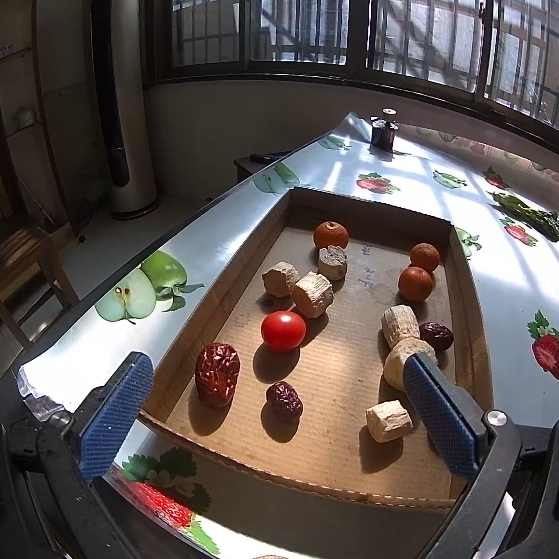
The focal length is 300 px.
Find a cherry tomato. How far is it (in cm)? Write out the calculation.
Location: (284, 330)
Endpoints: (260, 334), (306, 327)
Size in the image = sqrt((306 - 260)**2 + (334 - 327)**2) = 47 px
True size ~ 3.2 cm
Depth = focal length * true size / size in the image = 300 * 3.2 / 47 = 20.4 cm
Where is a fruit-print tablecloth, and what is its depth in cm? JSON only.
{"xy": [522, 280], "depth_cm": 28.1}
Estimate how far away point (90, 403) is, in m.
0.068
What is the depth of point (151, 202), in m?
1.871
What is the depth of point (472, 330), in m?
0.196
